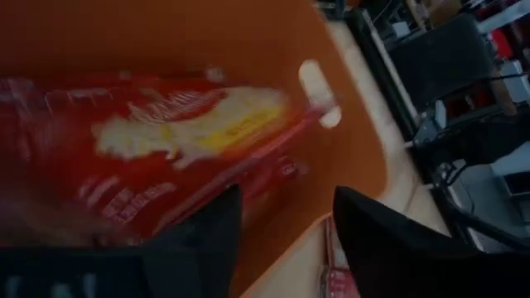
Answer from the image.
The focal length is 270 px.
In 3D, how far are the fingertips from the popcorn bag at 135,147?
Roughly 9.2 cm.
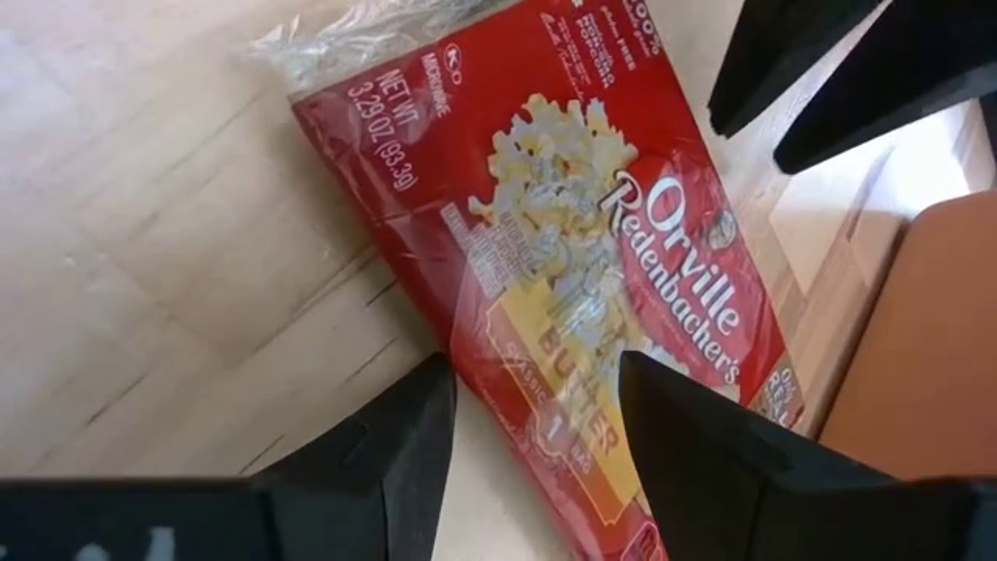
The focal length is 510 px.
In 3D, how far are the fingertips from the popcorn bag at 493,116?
Roughly 5.3 cm.
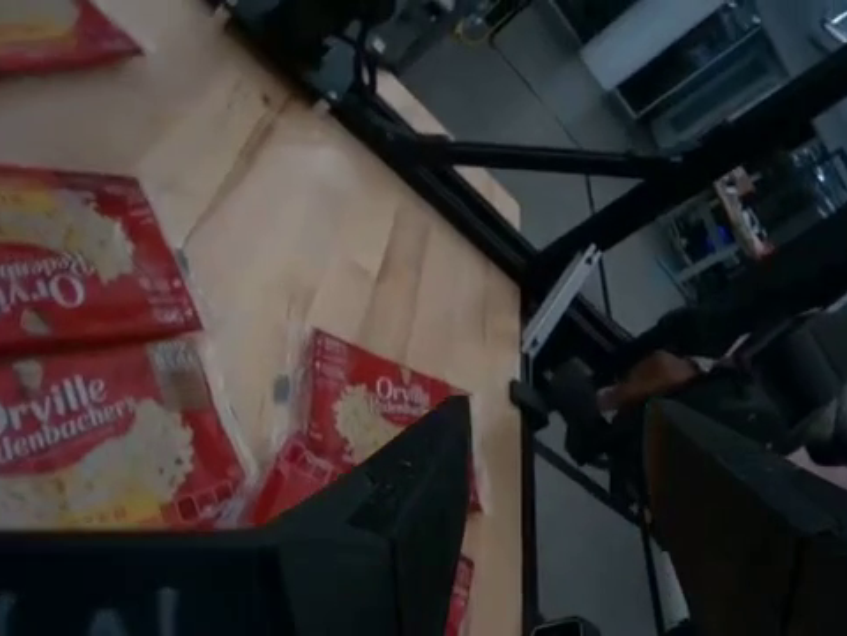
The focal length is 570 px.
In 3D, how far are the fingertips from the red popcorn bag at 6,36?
Roughly 41.4 cm.
